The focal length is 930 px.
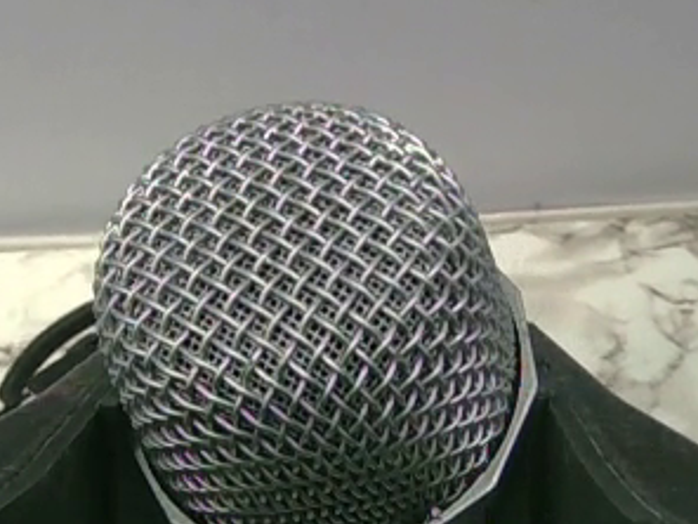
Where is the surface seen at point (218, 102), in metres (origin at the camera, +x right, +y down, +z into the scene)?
(-0.074, -0.090, 0.524)

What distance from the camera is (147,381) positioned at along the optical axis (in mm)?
99

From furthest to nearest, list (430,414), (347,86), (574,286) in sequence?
(574,286)
(347,86)
(430,414)

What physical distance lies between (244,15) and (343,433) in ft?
1.343

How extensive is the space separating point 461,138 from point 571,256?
0.338 ft

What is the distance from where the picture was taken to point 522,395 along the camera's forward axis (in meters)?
0.112

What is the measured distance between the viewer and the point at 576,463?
91 millimetres

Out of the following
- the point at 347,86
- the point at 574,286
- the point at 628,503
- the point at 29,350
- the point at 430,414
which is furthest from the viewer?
the point at 574,286

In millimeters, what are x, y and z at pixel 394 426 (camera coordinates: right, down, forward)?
(5, 17, 96)

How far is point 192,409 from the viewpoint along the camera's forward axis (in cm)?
9.6

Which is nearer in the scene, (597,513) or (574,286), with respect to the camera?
(597,513)

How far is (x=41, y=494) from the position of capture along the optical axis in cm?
8.9

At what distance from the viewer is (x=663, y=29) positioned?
487 millimetres

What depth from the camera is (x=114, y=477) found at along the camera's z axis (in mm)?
112

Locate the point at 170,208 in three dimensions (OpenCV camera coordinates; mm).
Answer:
(-19, -6, 99)

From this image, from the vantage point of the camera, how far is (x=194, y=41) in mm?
487

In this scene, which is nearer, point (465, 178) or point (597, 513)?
point (597, 513)

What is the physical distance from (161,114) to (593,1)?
0.246 meters

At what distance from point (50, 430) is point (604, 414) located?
5.9 centimetres

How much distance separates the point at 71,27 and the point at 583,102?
11.26 inches

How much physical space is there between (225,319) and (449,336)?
0.024 meters

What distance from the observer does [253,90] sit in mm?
518

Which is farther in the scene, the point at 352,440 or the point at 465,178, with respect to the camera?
the point at 465,178
